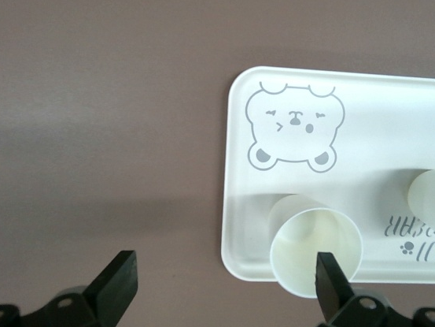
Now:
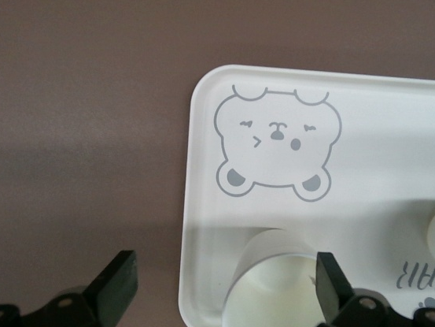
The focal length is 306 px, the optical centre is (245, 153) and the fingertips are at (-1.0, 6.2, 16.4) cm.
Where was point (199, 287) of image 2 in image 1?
[235, 241]
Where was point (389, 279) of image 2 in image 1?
[379, 229]
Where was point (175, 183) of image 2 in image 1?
[214, 161]
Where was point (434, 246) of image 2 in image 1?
[412, 203]
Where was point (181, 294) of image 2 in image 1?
[223, 247]
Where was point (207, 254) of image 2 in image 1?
[241, 216]
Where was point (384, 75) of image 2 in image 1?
[377, 73]
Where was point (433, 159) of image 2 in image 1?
[413, 138]
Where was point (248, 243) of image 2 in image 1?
[274, 206]
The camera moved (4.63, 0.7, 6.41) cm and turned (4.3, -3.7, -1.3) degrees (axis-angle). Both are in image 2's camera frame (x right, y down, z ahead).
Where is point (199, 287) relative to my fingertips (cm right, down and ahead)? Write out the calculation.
Match in image 1: (235, 241)
Lens distortion: small
Corrected for the turn = (235, 241) rotated by (-4.3, 3.7, 1.3) degrees = (252, 266)
Parallax in x = 252 − 199 = 53 px
Pixels from centre = 252 − 245 = 7 px
Depth = (focal length × move right − pixels from centre × move ahead) ÷ parallax = (306 × 4.63 − 7 × 6.41) ÷ 53 = (1416.78 − 44.87) ÷ 53 = 1371.91 ÷ 53 = 25.9 cm
Right of the camera = (x − centre x) × depth ÷ focal length = (199 − 245) × 25.9 ÷ 306 = -3.9 cm
Down from the camera = (y − centre y) × depth ÷ focal length = (287 − 153) × 25.9 ÷ 306 = 11.3 cm
From the fingertips = (right, down, depth) − fingertips = (-3.9, 11.3, 25.9) − (-1.0, 6.2, 16.4) = (-2.9, 5.1, 9.5) cm
Would the fingertips close on that exact spot? no
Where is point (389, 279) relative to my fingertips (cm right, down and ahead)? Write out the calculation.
Match in image 1: (379, 229)
Lens distortion: small
Corrected for the turn = (379, 229) rotated by (-4.3, 3.7, 1.3) degrees = (405, 260)
Parallax in y = 260 − 279 = -19 px
Pixels from centre = 260 − 153 = 107 px
Depth = (focal length × move down − pixels from centre × move ahead) ÷ parallax = (306 × 0.7 − 107 × 6.41) ÷ (-19) = (214.2 − 685.87) ÷ (-19) = -471.67 ÷ (-19) = 24.8 cm
Right of the camera ≈ 11.8 cm
Down from the camera ≈ 10.3 cm
From the fingertips = (right, down, depth) − fingertips = (11.8, 10.3, 24.8) − (-1.0, 6.2, 16.4) = (12.8, 4.1, 8.4) cm
Would the fingertips close on that exact spot? no
